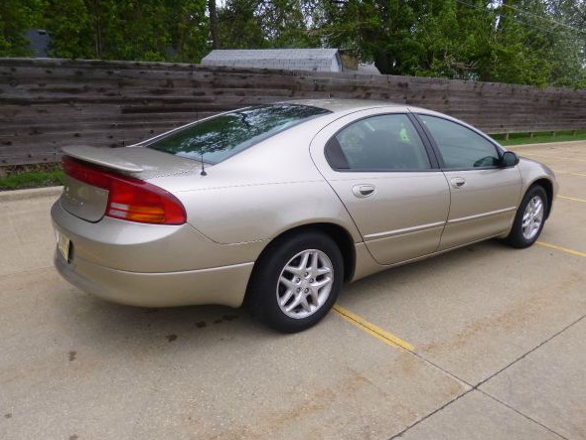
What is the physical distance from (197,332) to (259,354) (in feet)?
1.62

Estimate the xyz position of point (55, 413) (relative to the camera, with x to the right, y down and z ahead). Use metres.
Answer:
(-1.16, 0.94, 2.30)

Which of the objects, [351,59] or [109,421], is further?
[351,59]

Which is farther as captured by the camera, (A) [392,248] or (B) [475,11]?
(B) [475,11]

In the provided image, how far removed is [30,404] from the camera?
92.9 inches

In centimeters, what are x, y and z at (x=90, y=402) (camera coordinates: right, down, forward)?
(-102, 92, 238)

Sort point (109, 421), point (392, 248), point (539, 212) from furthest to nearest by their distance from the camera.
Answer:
1. point (539, 212)
2. point (392, 248)
3. point (109, 421)

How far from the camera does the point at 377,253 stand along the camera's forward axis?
343 cm

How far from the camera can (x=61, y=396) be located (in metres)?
2.42

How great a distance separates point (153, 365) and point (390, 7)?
1799cm

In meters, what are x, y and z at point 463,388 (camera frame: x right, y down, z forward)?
(0.95, 0.94, 2.59)

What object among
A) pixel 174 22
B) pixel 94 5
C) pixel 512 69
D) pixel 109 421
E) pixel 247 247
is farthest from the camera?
pixel 512 69

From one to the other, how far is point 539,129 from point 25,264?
18.0 metres

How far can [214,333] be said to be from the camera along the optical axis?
308cm

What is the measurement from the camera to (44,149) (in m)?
6.91

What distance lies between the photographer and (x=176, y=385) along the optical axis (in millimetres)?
2542

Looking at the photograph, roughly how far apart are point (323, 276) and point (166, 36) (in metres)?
9.77

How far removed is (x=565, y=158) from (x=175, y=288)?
512 inches

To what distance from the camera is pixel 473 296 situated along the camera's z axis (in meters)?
3.76

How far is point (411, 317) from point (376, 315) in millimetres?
250

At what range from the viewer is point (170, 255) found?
8.27ft

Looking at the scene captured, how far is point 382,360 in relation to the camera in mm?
2840

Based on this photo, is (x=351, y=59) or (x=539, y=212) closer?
(x=539, y=212)
